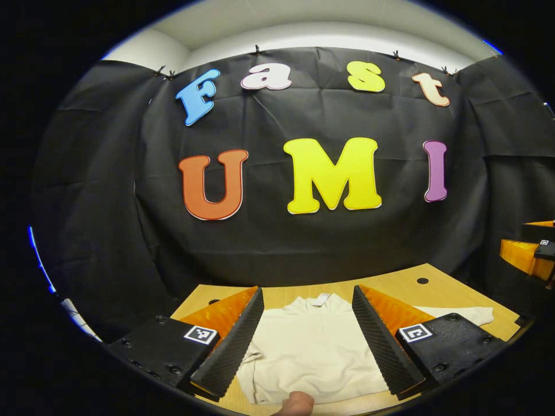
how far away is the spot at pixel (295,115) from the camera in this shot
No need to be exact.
619 mm
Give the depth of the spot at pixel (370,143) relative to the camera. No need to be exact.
584 mm
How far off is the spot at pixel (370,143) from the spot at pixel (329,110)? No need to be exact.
216 mm
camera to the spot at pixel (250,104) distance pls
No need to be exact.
647 mm
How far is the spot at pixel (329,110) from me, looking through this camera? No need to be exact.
604 mm
